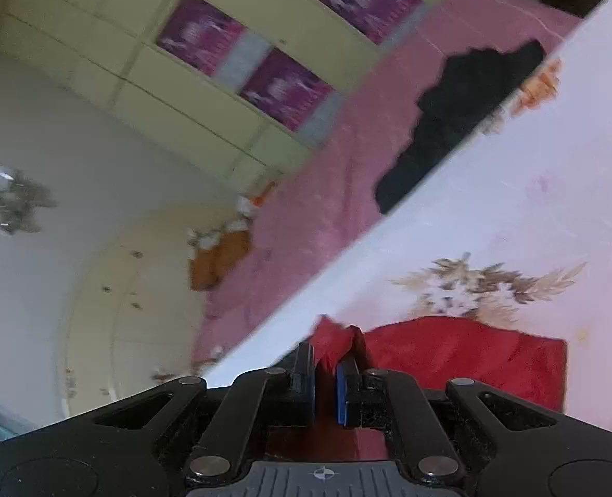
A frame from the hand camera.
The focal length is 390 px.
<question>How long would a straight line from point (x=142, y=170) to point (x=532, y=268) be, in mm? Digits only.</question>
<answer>2385</answer>
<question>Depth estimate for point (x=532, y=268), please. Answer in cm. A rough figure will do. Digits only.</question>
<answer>26</answer>
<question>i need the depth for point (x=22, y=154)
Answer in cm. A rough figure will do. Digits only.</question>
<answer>174</answer>
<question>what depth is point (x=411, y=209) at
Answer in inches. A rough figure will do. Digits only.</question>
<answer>17</answer>
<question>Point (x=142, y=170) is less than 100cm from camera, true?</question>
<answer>no</answer>
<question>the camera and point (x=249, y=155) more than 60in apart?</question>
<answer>yes</answer>
